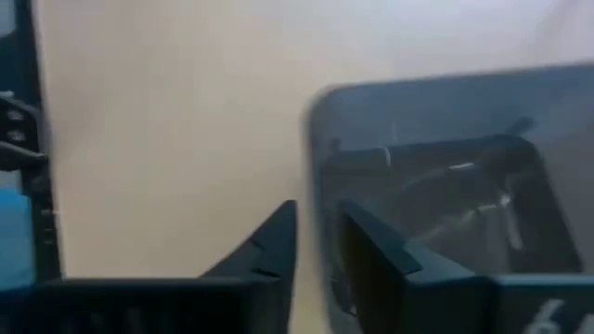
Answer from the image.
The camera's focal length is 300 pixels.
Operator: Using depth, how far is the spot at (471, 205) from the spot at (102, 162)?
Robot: 11.7in.
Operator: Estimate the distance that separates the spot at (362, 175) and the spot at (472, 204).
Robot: 3.4in.
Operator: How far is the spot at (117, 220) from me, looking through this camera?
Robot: 9.1in.
